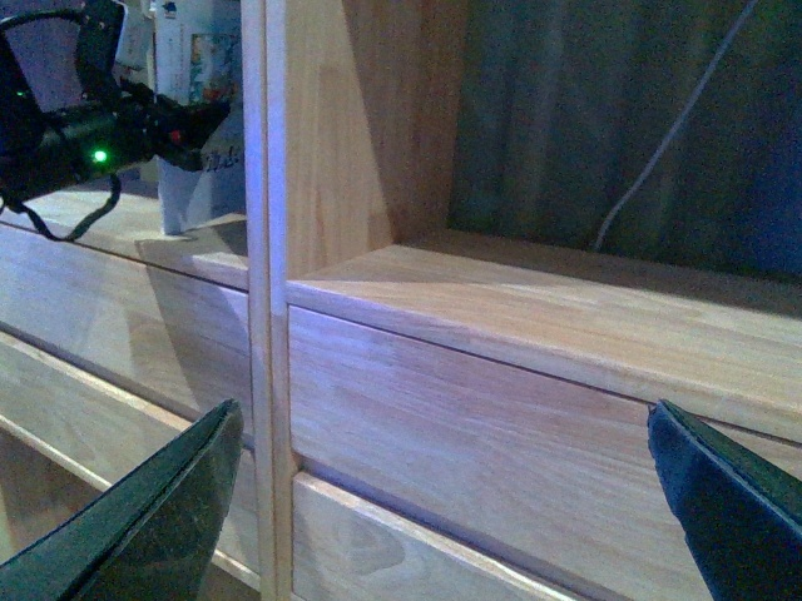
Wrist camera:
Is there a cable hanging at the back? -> Yes, a pale one.
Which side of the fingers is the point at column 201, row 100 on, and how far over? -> Left 0.179m
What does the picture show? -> A wooden shelf unit with drawers, a white item with printed artwork and a black device with a green light at the left, and two dark gripper fingers in front.
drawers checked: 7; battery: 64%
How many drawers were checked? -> 7 drawers were checked.
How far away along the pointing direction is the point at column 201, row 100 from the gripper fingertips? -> 0.375m
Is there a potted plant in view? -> No, there isn't.
